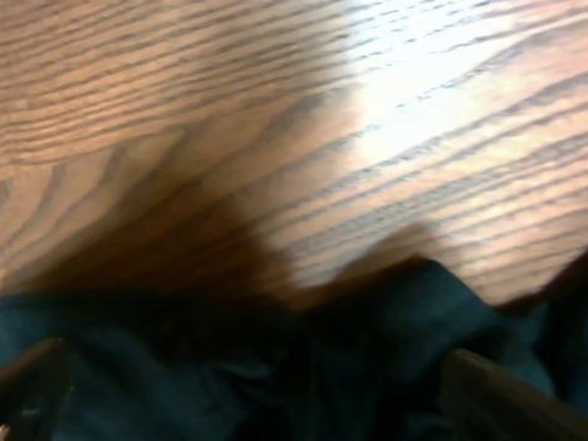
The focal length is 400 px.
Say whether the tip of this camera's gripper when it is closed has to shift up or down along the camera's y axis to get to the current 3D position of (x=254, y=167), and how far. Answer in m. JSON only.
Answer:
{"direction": "up", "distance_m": 0.056}

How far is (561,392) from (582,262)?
5.2 centimetres

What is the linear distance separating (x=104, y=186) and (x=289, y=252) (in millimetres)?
87

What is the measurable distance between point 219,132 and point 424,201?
8.8 cm

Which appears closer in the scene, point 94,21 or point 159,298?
point 94,21

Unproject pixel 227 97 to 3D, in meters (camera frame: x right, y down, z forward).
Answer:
(-0.027, -0.049, 0.157)

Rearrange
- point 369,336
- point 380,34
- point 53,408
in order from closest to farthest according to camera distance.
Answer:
point 53,408, point 380,34, point 369,336

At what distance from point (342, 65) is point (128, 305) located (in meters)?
0.140

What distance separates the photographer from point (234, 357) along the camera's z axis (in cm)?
17.2

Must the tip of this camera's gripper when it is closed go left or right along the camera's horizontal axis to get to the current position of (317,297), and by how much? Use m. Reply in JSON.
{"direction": "right", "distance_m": 0.020}

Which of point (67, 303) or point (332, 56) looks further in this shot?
point (67, 303)

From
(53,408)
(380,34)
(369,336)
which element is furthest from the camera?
(369,336)

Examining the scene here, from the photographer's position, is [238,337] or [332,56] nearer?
[332,56]

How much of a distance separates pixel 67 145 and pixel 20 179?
1.21 inches

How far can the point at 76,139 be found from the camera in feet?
0.540

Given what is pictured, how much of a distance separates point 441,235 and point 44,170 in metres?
0.175

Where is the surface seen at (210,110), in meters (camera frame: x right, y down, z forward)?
(-0.034, -0.044, 0.159)

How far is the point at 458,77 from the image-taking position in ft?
0.497

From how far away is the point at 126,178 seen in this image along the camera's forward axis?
169 millimetres

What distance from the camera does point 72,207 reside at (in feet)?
0.571

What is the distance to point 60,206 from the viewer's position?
0.571 feet

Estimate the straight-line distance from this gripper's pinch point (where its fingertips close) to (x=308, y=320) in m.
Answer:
0.091

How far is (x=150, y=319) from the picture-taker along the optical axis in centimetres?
17.7

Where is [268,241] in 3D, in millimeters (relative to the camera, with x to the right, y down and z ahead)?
(-11, 9, 174)

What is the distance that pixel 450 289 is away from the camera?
161 mm

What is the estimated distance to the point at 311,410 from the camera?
6.50 inches

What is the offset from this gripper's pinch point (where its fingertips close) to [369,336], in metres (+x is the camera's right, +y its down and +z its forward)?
(0.040, 0.014, 0.074)
